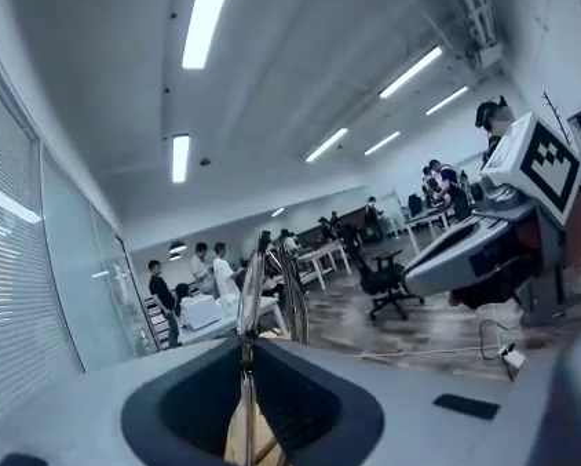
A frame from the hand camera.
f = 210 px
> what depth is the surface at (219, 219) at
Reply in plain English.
Roughly 14.5 feet from the viewpoint.
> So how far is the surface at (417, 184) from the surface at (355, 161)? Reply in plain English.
Around 6.4 feet.
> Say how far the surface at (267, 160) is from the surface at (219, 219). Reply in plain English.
Roughly 6.7 feet.
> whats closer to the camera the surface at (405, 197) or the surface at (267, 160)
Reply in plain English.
Pretty sure it's the surface at (267, 160).
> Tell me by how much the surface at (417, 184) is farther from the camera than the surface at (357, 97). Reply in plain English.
The surface at (417, 184) is 5.3 feet farther back.
